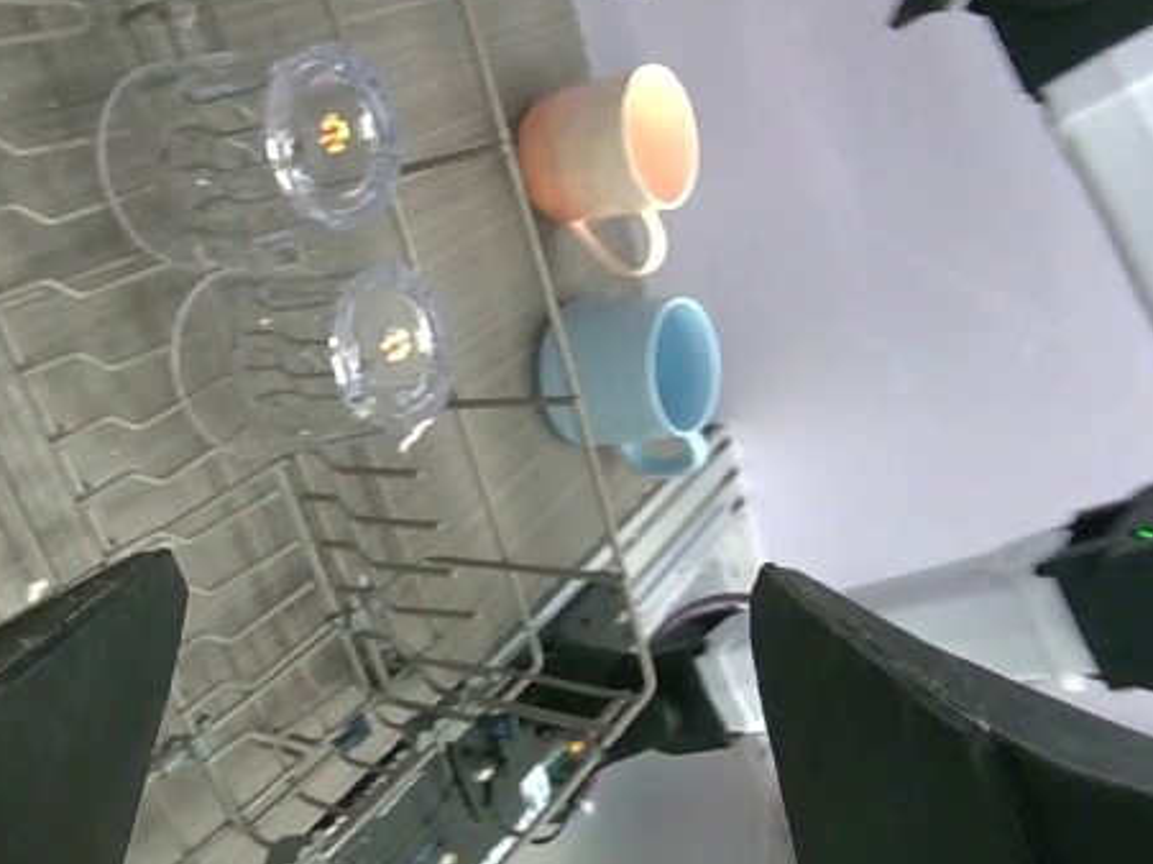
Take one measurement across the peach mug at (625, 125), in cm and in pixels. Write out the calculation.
Real span ~ 11.5 cm
Edges: (562, 225), (662, 67)
Span in the image = sqrt((662 - 562)**2 + (225 - 67)**2) = 187 px
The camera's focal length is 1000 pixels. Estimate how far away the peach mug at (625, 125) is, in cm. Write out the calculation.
Depth = focal length * real span / span in the image = 1000 * 11.5 / 187 = 61.5 cm
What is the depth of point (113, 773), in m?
0.12
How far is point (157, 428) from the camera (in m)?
0.46
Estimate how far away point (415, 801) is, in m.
0.58
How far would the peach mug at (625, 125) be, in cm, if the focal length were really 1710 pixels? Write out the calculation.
Depth = focal length * real span / span in the image = 1710 * 11.5 / 187 = 105.2 cm
